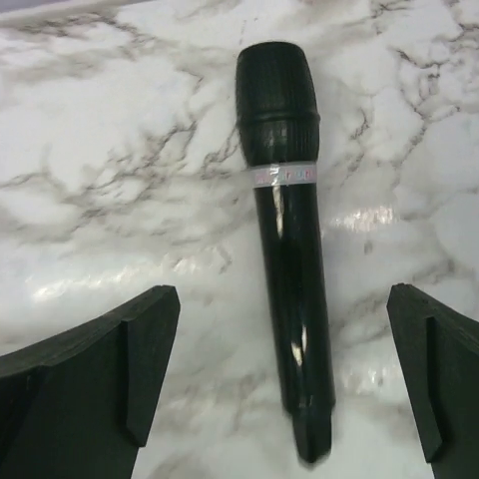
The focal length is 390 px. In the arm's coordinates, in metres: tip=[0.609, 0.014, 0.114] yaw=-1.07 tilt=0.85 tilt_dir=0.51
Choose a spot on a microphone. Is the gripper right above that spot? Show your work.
Microphone: pixel (277, 115)
Spot straight below the gripper: (288, 275)
Gap right in the picture: about -0.004 m
Gap up in the picture: about 0.081 m
Picture right, in the arm's axes = (cos(yaw), sin(yaw)) = (cos(-1.07), sin(-1.07)) = (0.480, -0.877)
Picture up, in the arm's axes = (-sin(yaw), cos(yaw)) = (0.877, 0.480)
Move = gap right * picture right + gap up * picture up = -0.004 * (0.480, -0.877) + 0.081 * (0.877, 0.480) = (0.069, 0.042) m
Goal = tip + move = (0.609, 0.014) + (0.069, 0.042) = (0.678, 0.056) m
Distance to move = sqrt(0.069^2 + 0.042^2) = 0.081 m
Lined up (within 0.02 m)? 0.081 >= 0.02, so no
